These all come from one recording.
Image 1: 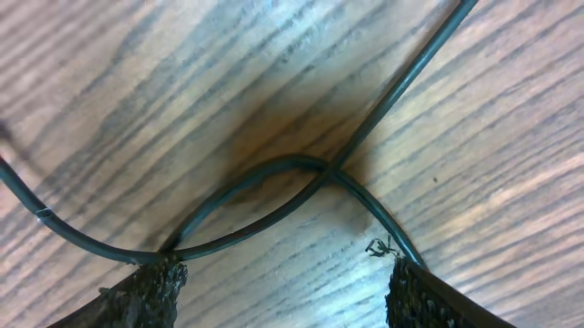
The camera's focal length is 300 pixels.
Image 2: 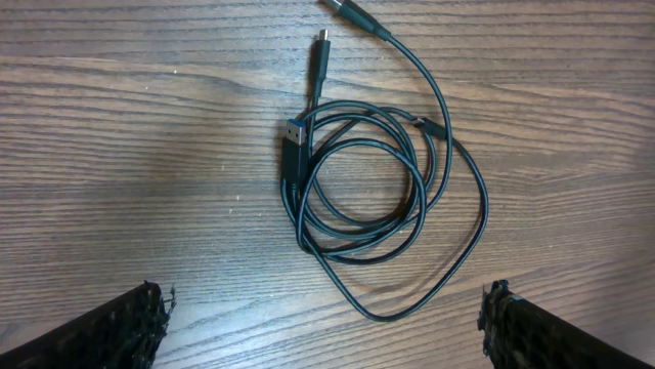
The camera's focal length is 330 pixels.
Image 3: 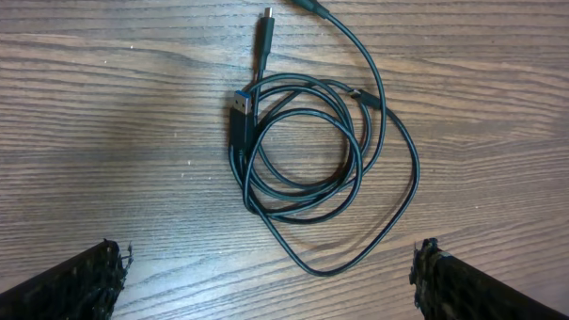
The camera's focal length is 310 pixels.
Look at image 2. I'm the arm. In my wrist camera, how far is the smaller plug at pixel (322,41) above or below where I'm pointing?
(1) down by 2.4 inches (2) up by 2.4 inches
(2)
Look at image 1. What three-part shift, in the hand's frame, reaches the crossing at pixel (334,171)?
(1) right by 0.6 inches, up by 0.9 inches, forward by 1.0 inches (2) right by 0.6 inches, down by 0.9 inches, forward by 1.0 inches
(1)
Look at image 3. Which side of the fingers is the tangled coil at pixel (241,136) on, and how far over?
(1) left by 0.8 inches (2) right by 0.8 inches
(1)
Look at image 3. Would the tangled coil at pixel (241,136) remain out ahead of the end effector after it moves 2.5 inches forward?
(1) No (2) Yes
(2)
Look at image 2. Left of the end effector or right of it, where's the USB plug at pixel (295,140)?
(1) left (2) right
(1)
